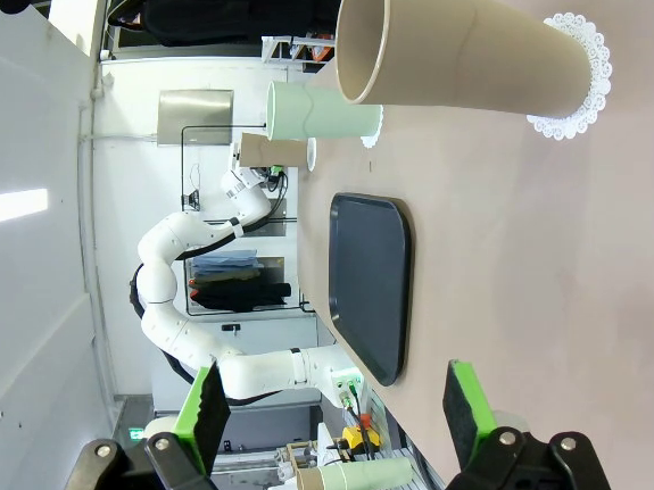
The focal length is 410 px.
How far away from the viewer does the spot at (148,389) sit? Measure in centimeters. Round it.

425 cm

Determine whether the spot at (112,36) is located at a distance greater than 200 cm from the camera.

Yes

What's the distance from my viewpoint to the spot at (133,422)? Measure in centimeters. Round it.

410 cm

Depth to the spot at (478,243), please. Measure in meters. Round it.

0.37 m

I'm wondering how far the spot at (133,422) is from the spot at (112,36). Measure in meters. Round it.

4.27 m

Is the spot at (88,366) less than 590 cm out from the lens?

Yes

